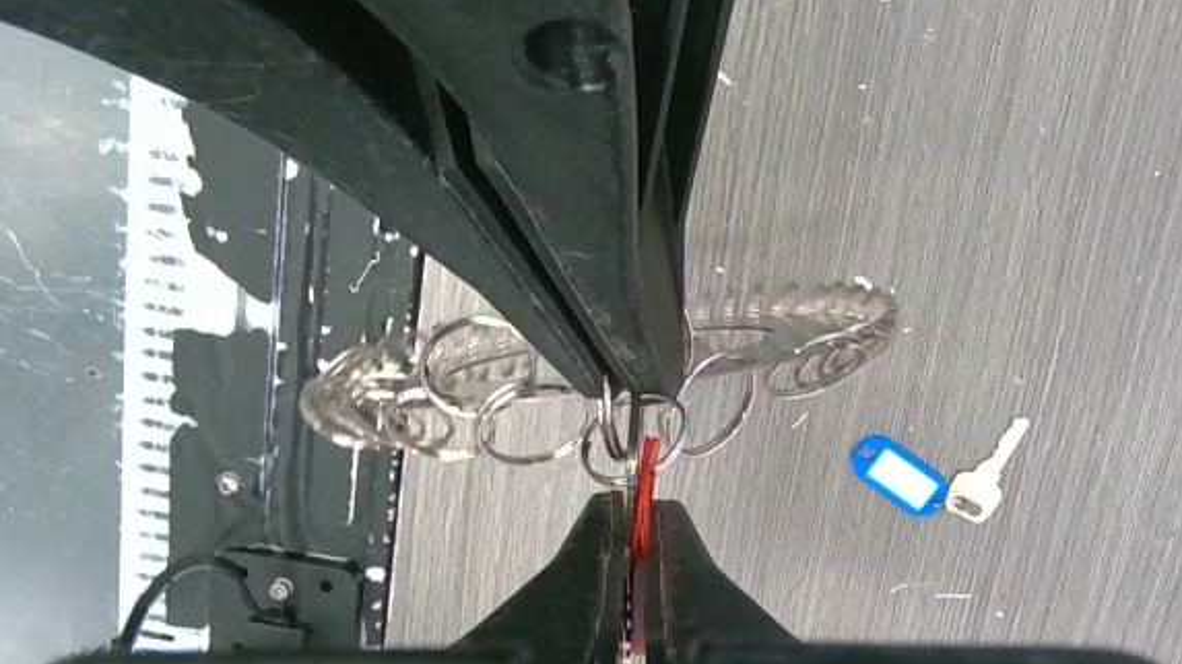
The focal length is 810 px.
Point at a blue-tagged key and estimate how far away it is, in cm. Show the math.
Pixel: (904, 479)
Endpoints: (856, 445), (940, 504)
Size in pixels = √((940 - 856)² + (504 - 445)²) = 103 px
Actual size ≈ 4.8 cm
Distance from the camera = focal length · actual size / size in pixels = 810 · 4.8 / 103 = 37.7 cm
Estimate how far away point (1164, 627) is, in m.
0.387
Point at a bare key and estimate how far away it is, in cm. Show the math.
Pixel: (974, 500)
Endpoints: (964, 516), (1007, 429)
Size in pixels = √((1007 - 964)² + (516 - 429)²) = 97 px
Actual size ≈ 4.4 cm
Distance from the camera = focal length · actual size / size in pixels = 810 · 4.4 / 97 = 36.7 cm
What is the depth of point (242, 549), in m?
0.383
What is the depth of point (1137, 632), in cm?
38.8
